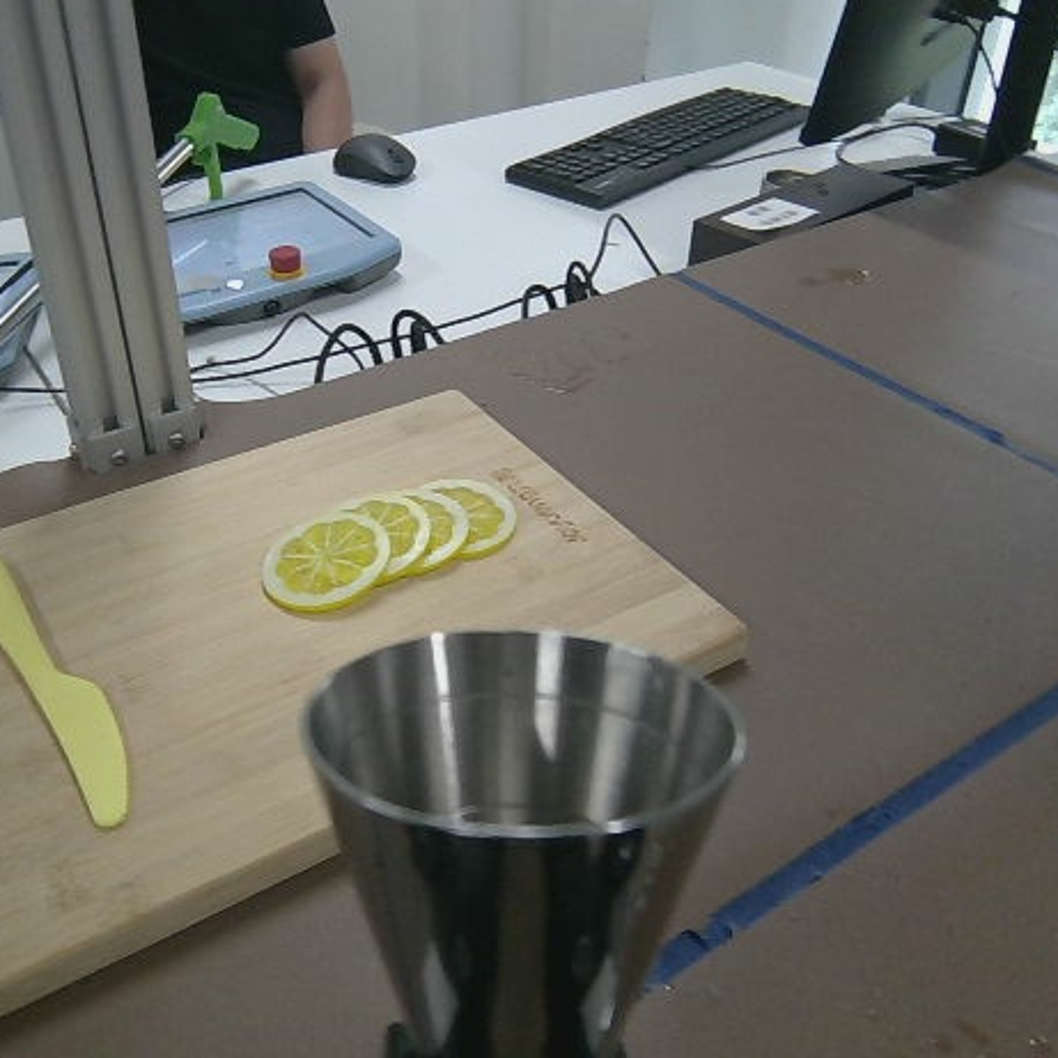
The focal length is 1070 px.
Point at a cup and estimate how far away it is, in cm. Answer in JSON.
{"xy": [524, 783], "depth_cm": 15.0}
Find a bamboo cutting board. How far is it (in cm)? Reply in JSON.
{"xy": [14, 898], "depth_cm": 34.7}
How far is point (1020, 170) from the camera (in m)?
0.920
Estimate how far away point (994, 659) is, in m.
0.448
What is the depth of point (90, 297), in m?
0.517
